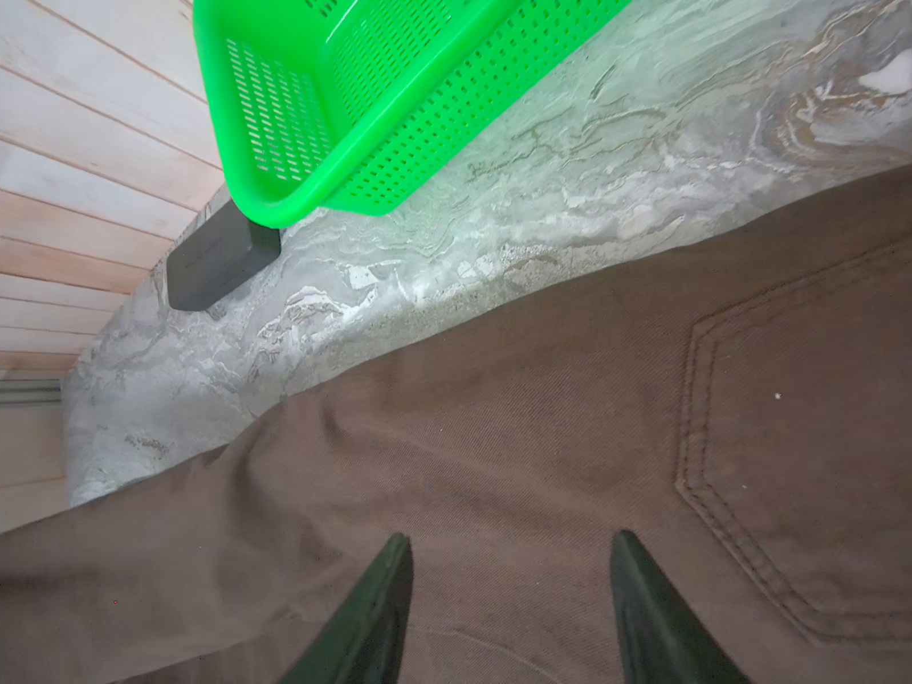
[request] What direction should the gripper shift laterally to get farther from the stitched pocket at (882,407)?
[reply] Left
[request] versus the stitched pocket at (882,407), is the basket at (353,91) farther or closer in camera depth?
[reply] Farther
[request] Which horizontal direction in the frame should the gripper slide to get away from the basket at (353,91)?
[reply] Right
